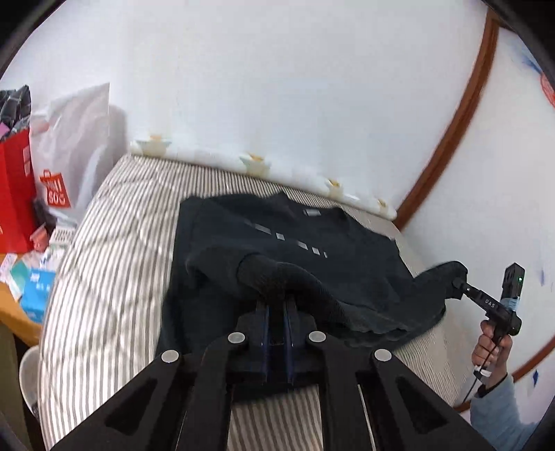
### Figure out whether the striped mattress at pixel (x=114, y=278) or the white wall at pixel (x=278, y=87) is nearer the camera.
The striped mattress is nearer.

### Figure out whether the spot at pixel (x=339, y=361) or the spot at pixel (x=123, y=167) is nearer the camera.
The spot at pixel (x=339, y=361) is nearer.

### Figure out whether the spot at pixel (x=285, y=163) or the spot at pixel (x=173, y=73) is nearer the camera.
The spot at pixel (x=173, y=73) is nearer.

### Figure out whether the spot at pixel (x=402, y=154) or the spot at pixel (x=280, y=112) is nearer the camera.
The spot at pixel (x=280, y=112) is nearer.

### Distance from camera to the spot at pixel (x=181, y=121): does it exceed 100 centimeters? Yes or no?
no

